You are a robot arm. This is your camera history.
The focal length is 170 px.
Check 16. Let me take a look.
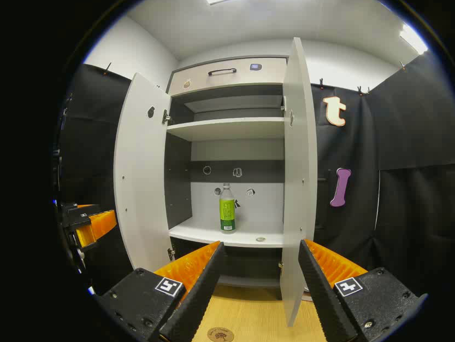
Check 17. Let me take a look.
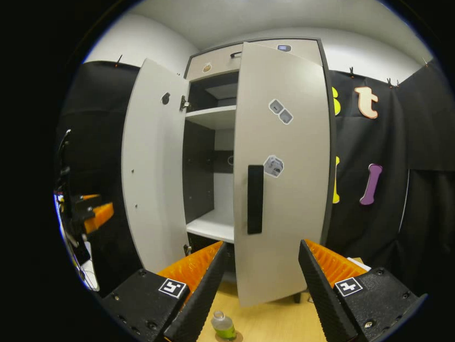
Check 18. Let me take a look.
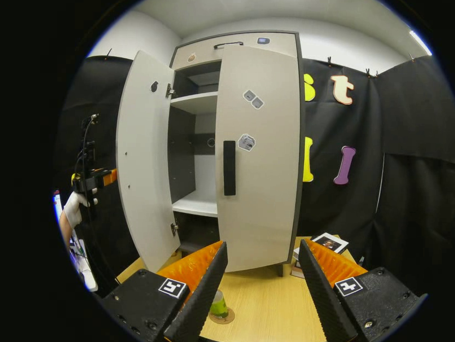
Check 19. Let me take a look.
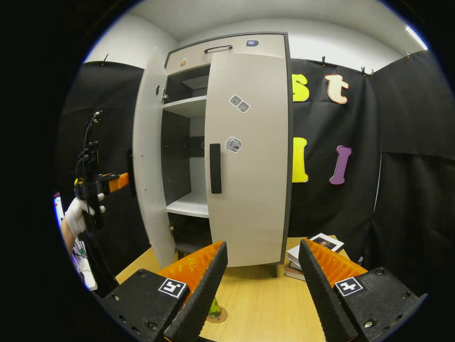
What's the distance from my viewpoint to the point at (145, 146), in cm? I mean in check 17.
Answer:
Its depth is about 42.3 cm.
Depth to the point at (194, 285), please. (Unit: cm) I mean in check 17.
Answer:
Roughly 7.6 cm.
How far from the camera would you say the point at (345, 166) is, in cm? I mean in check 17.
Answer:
It's roughly 76.2 cm from the lens.
